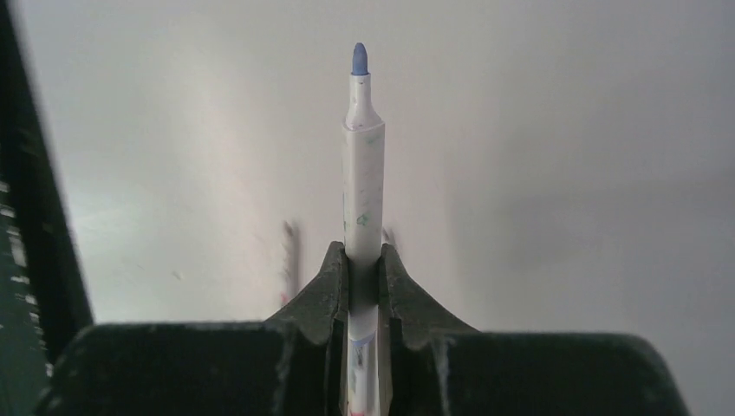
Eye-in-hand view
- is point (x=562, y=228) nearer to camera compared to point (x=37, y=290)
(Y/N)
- Y
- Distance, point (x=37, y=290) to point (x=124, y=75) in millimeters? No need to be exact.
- roughly 164 mm
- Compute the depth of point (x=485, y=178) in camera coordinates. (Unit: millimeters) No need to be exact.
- roughly 220 mm
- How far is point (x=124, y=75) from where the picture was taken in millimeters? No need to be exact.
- roughly 239 mm
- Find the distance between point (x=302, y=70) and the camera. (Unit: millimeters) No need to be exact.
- roughly 226 mm
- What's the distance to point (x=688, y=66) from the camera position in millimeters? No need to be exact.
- roughly 203 mm
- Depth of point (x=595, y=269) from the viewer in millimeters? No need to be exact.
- roughly 217 mm
